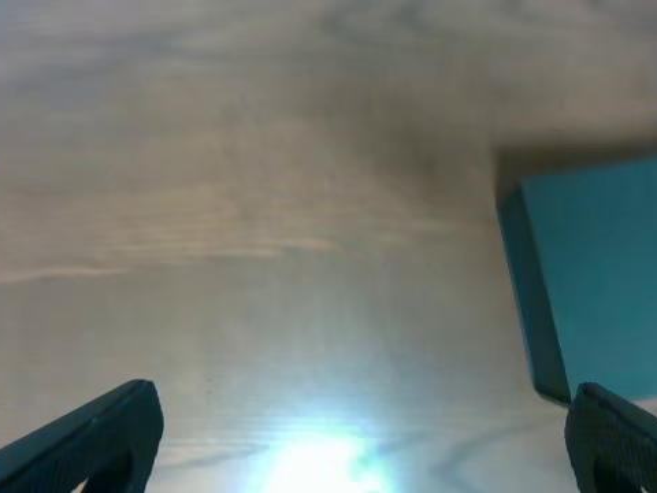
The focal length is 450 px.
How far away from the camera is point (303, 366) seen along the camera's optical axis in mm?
429

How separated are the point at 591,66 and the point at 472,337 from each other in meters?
0.311

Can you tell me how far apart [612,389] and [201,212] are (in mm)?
400

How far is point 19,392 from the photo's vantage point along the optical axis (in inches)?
18.17

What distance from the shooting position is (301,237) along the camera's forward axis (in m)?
0.453

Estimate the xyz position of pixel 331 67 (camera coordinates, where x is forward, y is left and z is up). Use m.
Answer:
(0.484, -0.004, 0.194)

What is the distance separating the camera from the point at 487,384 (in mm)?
403

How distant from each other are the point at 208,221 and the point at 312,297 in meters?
0.135

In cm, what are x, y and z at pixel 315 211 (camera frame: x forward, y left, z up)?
(45.6, 1.2, 3.5)

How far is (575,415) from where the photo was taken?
88 mm

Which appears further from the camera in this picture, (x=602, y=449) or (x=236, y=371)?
(x=236, y=371)

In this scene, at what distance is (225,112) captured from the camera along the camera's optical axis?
0.489 metres

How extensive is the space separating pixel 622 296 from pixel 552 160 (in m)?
0.168

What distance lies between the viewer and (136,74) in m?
0.512

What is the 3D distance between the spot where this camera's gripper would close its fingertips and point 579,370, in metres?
0.289

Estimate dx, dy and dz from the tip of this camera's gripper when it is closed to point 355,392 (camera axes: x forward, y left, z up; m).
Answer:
(0.323, -0.020, -0.104)

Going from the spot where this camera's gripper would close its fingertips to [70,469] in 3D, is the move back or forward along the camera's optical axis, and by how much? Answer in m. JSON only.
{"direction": "back", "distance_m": 0.024}

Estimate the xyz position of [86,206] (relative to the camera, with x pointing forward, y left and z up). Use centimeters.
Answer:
(48.9, 25.6, 4.3)

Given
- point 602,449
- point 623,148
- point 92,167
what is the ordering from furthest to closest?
point 92,167
point 623,148
point 602,449

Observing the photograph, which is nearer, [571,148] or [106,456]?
[106,456]

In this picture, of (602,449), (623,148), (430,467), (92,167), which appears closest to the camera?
(602,449)

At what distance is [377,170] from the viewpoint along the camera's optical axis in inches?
17.93

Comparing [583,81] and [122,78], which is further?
[122,78]

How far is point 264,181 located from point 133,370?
22.9cm

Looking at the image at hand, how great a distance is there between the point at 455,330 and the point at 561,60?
306 millimetres

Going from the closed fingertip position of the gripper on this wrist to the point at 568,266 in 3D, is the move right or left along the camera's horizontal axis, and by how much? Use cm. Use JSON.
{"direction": "right", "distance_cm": 18.0}

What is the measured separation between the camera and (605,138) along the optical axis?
1.410ft
